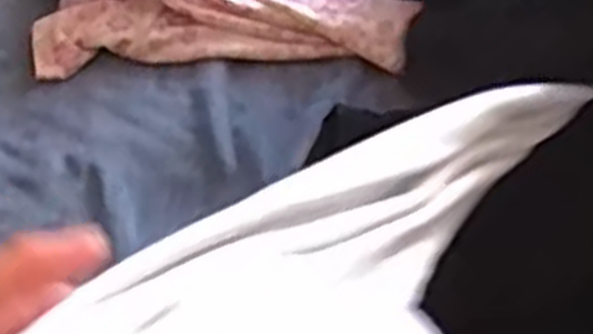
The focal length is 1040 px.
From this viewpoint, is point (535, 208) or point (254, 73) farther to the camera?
point (254, 73)

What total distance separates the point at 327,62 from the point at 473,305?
204mm

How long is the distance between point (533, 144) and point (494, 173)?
0.029 meters

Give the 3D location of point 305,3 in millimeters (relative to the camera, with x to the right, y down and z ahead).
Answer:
(5, -95, 609)

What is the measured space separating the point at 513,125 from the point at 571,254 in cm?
6.6

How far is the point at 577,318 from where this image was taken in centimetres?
42.7

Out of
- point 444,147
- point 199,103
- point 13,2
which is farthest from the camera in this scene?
point 13,2

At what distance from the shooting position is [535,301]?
43.3cm

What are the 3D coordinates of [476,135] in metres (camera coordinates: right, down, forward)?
(0.064, -0.011, 0.380)

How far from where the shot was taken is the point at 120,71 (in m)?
0.585

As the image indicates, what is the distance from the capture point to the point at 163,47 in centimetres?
58.9

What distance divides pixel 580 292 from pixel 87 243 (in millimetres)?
239

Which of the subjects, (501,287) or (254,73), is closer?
(501,287)

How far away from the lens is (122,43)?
0.585m

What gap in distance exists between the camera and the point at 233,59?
1.929 feet

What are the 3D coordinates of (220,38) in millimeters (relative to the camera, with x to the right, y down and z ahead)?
(-44, -73, 592)

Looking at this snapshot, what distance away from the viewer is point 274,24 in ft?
1.969

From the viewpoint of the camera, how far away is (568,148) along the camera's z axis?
438mm

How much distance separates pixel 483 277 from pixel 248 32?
8.81 inches

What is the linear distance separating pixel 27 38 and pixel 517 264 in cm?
31.2

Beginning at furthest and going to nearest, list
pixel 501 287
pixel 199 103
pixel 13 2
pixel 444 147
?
pixel 13 2 > pixel 199 103 > pixel 501 287 > pixel 444 147

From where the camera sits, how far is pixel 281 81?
58.2 centimetres

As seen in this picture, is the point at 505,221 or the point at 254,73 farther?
the point at 254,73
